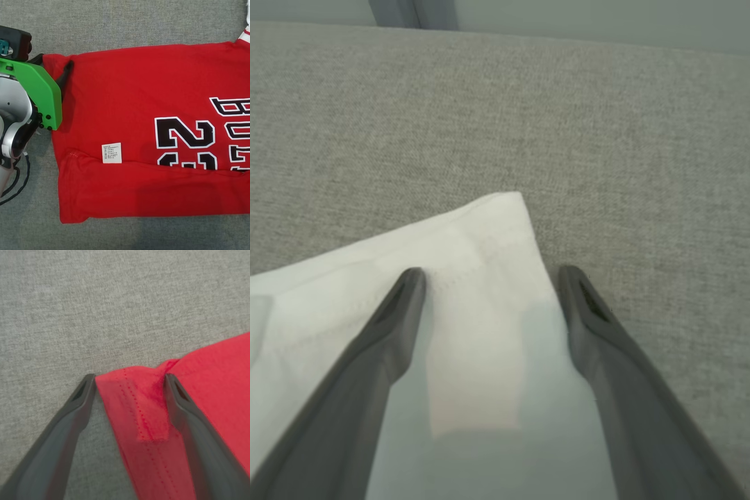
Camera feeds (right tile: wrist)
**farther from camera: the point at 384,335 than the point at 329,142? (Y/N)**
N

**Give me the depth of the point at 298,270. [inches] Round it.**
4

**Does the point at 332,273 appear closer to the camera than the point at 584,94 in this picture? (Y/N)**
Y

**distance from camera to the point at 406,201? [inches] Round it.**
5

**Give the depth of the point at 277,166 relative to the camera. [inches] Round it.**
5

**If you measured straight from the point at 406,201 to the point at 384,335 with a ruler, what would you get? [inches] Round it.**
2

